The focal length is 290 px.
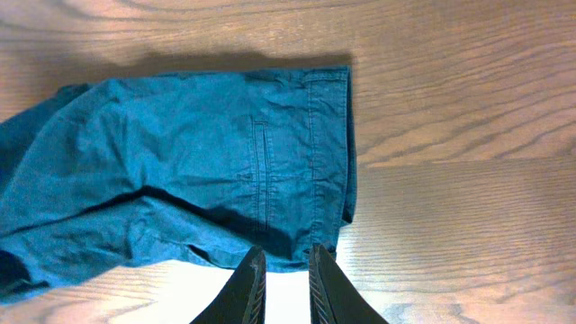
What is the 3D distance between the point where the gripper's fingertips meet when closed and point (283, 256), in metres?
0.29

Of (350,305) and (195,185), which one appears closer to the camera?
(350,305)

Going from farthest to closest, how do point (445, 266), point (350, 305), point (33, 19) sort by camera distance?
point (33, 19)
point (445, 266)
point (350, 305)

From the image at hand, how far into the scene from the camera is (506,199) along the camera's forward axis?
0.34 metres

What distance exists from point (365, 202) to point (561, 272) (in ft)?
0.78

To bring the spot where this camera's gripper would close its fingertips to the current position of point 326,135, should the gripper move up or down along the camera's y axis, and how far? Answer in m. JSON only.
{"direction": "up", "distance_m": 0.064}

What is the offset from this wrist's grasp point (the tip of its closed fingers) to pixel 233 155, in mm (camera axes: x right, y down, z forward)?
(-63, -41, 264)

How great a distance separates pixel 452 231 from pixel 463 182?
6.2 cm

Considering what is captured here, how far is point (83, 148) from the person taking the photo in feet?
1.14

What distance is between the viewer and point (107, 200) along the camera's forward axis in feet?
1.18

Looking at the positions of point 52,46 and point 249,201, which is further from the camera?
point 52,46

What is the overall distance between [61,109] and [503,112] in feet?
1.68

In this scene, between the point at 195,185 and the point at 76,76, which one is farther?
the point at 76,76

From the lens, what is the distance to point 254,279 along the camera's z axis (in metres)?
0.07

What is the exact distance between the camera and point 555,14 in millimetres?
306

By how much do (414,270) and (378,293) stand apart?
5.5 centimetres

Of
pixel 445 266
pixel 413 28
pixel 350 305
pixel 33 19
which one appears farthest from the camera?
pixel 33 19

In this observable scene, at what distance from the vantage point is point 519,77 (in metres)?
0.32

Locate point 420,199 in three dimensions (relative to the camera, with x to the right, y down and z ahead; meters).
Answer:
(0.164, 0.047, 0.352)

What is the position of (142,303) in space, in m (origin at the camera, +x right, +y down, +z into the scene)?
(-0.213, 0.214, 0.433)

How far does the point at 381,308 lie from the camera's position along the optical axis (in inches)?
14.89

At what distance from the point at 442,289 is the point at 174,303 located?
368 millimetres

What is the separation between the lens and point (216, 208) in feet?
1.21

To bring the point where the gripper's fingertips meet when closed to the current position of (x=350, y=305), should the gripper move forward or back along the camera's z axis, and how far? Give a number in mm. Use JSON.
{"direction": "back", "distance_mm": 33}

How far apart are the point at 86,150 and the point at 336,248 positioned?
32.9cm

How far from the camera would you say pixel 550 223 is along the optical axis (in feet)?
1.09

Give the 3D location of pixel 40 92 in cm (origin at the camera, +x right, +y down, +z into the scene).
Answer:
(-34.7, -9.7, 40.9)
